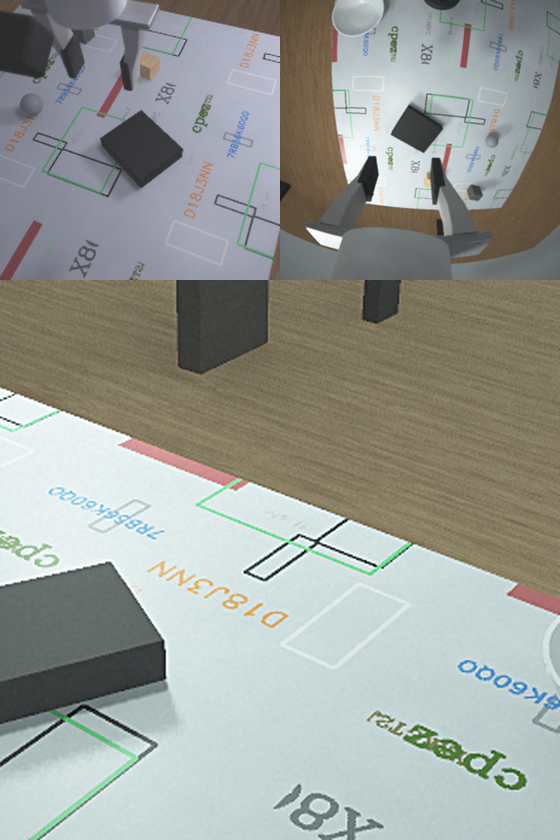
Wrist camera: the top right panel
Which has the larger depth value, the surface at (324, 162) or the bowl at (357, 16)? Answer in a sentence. Of the pair the surface at (324, 162) and the bowl at (357, 16), the one farther out is the surface at (324, 162).
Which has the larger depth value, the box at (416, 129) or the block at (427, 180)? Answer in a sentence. Of the pair the box at (416, 129) and the block at (427, 180), the one farther out is the block.
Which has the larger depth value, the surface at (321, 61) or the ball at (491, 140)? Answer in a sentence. Of the pair the surface at (321, 61) and the ball at (491, 140), the one farther out is the surface at (321, 61).
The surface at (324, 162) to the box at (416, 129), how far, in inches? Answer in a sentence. The vector from the surface at (324, 162) to the box at (416, 129) has a length of 68 in.
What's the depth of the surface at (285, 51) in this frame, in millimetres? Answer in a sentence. The depth of the surface at (285, 51) is 996 mm.
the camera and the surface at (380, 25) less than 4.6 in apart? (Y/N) N.
